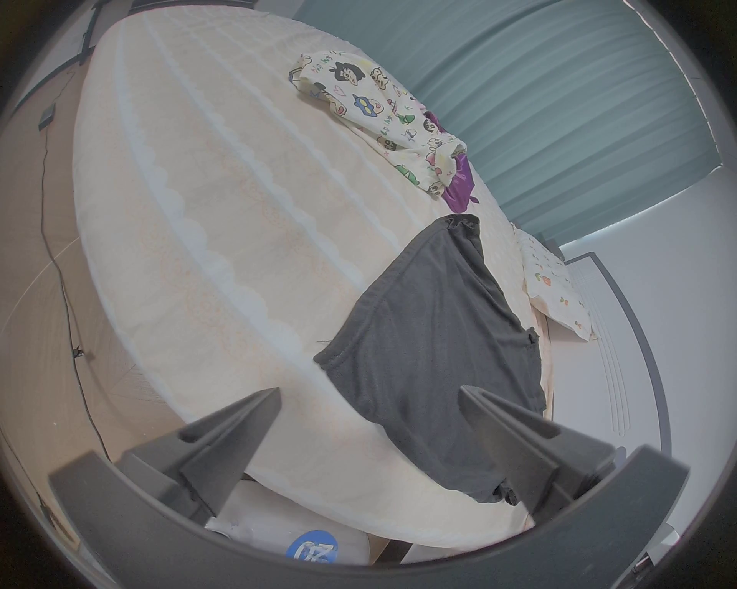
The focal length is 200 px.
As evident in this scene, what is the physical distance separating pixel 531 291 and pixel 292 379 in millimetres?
821

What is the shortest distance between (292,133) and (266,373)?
23.4 centimetres

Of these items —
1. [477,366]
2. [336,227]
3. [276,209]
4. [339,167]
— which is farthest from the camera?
[477,366]

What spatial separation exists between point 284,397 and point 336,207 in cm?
16.1

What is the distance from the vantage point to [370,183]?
0.23m

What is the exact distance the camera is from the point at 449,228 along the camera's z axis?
0.994ft

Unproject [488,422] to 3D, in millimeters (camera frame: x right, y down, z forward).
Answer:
(47, 50, 62)

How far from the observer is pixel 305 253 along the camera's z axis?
14.3 cm

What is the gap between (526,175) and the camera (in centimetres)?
104.8

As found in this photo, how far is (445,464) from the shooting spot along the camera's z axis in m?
0.15

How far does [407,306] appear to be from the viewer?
0.18 metres

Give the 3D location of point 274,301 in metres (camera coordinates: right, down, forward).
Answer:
(-0.059, 0.004, 0.119)

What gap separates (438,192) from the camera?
0.31 m

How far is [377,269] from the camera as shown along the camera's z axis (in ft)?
0.60

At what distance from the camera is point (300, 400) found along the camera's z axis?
0.357ft

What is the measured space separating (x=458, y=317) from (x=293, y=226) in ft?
0.71

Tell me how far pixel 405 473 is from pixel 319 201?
0.25m

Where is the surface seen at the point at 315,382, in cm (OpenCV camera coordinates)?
(-3.3, 5.6, 11.8)

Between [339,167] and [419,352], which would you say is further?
[339,167]

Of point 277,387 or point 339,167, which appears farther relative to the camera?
point 339,167

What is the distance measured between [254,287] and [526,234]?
4.367 ft

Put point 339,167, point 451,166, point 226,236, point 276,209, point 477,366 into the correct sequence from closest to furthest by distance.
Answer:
point 226,236 < point 276,209 < point 339,167 < point 477,366 < point 451,166

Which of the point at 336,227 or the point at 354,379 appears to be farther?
the point at 336,227
